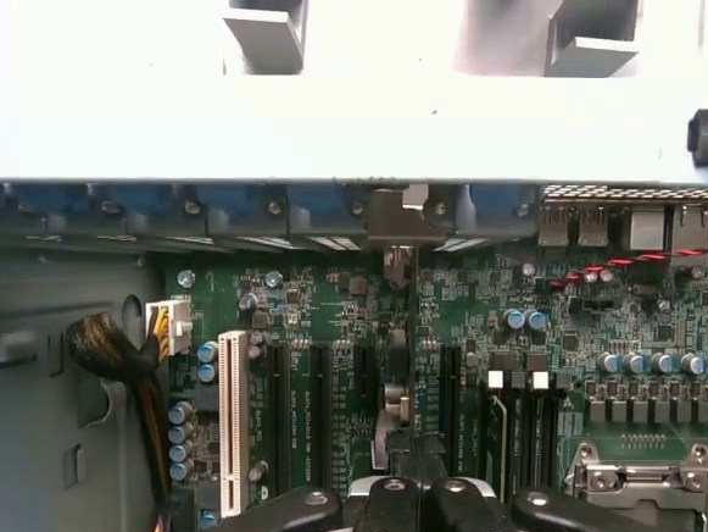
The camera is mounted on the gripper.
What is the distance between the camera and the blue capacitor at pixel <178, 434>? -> The z-distance from the camera to the blue capacitor at pixel <178, 434> is 225 mm.
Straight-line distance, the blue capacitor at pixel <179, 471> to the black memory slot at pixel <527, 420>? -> From the blue capacitor at pixel <179, 471> to the black memory slot at pixel <527, 420> it is 167 mm.
